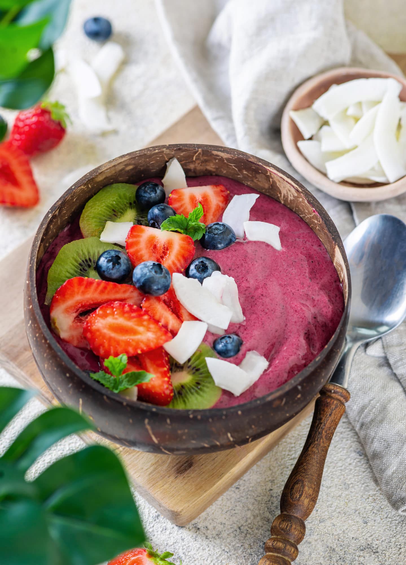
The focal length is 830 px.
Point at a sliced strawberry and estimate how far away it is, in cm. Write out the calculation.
Location: (84, 302)
Endpoints: (50, 323), (129, 284)
Size in pixels = √((129 - 50)² + (323 - 284)²) = 88 px
True size ≈ 3.5 cm
Depth = focal length × true size / size in pixels = 830 × 3.5 / 88 = 33.0 cm
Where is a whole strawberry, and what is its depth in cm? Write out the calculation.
Location: (39, 128)
Endpoints: (14, 146), (64, 109)
Size in pixels = √((64 - 14)² + (146 - 109)²) = 62 px
True size ≈ 3.6 cm
Depth = focal length × true size / size in pixels = 830 × 3.6 / 62 = 48.2 cm
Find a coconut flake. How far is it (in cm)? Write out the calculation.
Location: (351, 95)
Endpoints: (313, 108), (395, 80)
Size in pixels = √((395 - 313)² + (108 - 80)²) = 87 px
True size ≈ 4.7 cm
Depth = focal length × true size / size in pixels = 830 × 4.7 / 87 = 44.8 cm
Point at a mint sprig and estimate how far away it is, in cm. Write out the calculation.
Location: (118, 375)
Endpoints: (90, 373), (153, 377)
Size in pixels = √((153 - 90)² + (377 - 373)²) = 63 px
True size ≈ 2.3 cm
Depth = focal length × true size / size in pixels = 830 × 2.3 / 63 = 30.3 cm
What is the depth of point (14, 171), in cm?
46.6
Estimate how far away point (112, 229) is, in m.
0.355
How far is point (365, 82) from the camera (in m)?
0.447
